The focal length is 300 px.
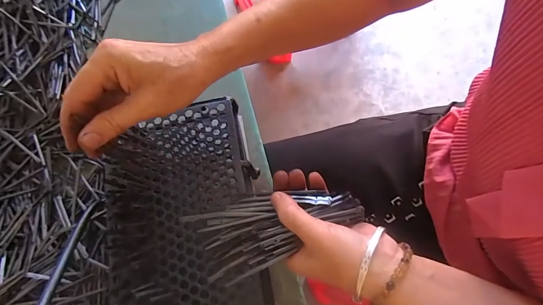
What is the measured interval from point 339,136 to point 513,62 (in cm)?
26.2

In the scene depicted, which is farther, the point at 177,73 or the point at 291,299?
the point at 291,299

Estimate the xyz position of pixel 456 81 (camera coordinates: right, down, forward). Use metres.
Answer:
(0.679, -0.259, 1.106)

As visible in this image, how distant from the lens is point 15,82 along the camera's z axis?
417 mm

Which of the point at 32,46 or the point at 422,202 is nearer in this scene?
the point at 422,202

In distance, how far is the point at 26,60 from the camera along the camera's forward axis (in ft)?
1.425

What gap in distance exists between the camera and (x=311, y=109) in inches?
42.44

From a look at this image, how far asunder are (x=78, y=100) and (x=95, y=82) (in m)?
0.019

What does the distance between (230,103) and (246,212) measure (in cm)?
12.0

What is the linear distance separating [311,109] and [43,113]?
2.655 ft

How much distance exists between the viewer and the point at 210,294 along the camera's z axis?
27.7cm

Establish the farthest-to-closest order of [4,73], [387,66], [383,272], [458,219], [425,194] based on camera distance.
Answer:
[387,66] → [4,73] → [425,194] → [458,219] → [383,272]

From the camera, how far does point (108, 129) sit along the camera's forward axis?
0.236m

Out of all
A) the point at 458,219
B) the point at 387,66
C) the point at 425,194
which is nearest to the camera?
the point at 458,219

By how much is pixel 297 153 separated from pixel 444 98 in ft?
2.879

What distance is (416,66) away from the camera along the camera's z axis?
1.126 meters

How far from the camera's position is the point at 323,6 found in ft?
0.947

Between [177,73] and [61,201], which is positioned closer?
[177,73]

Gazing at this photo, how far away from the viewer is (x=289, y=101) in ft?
3.514

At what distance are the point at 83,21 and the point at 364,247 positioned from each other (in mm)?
524

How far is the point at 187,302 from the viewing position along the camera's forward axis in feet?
0.908

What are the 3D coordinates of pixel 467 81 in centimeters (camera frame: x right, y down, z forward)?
(71.9, -26.1, 110.7)

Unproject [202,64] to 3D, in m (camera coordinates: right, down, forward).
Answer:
(-0.057, -0.072, 0.248)
